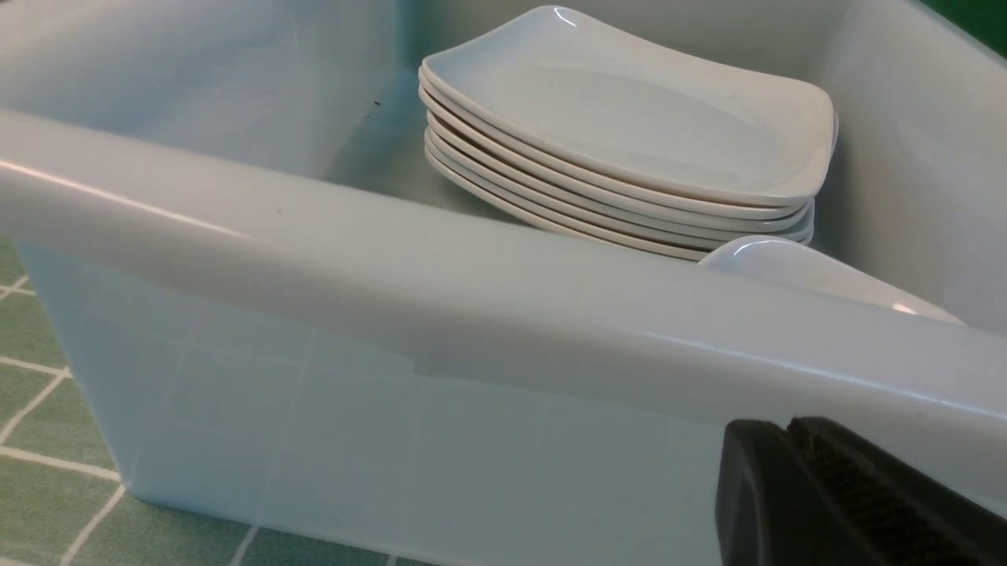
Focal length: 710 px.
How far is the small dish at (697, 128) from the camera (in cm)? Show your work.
Actual size ≈ 24.0 cm
Edge pixels: (450, 49), (827, 167)
Size in pixels = √((827 - 450)² + (167 - 49)²) = 395 px
Distance = focal length × actual size / size in pixels = 710 × 24.0 / 395 = 43.1 cm
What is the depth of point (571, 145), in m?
0.401
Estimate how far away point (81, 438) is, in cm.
26.2
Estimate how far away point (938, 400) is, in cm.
12.6
